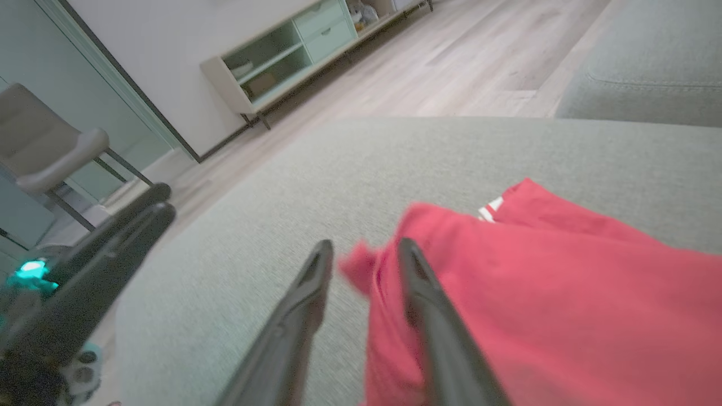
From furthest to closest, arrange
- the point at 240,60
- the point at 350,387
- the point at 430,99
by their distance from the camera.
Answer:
the point at 240,60 → the point at 430,99 → the point at 350,387

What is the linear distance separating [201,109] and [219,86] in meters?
0.213

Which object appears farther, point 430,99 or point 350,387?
point 430,99

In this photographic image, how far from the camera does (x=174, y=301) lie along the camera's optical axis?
0.992ft

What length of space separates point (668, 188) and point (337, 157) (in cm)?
31.1

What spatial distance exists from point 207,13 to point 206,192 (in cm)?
115.6

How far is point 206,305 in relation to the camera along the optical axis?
0.267 m

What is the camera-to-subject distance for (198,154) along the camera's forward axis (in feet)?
6.651

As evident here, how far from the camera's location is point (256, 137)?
1.902 m

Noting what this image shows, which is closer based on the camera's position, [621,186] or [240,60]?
[621,186]

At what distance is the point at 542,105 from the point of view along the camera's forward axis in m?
0.894

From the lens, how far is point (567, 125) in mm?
250

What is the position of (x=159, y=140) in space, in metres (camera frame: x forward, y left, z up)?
(2.370, 1.749, 0.741)

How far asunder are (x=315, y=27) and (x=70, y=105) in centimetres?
183.2

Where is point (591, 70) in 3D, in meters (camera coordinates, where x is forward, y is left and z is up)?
(0.361, -0.310, 0.210)

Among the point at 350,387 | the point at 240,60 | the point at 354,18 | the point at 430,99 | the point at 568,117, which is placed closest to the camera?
the point at 350,387

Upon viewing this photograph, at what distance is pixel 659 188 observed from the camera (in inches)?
6.43

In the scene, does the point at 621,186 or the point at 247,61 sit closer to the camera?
the point at 621,186

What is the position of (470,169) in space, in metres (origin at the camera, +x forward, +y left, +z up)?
(0.244, -0.095, 0.049)

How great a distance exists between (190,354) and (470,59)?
1638mm

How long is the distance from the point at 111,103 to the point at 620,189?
2.915m

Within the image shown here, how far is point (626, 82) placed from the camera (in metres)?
0.317

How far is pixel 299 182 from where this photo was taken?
36.1cm
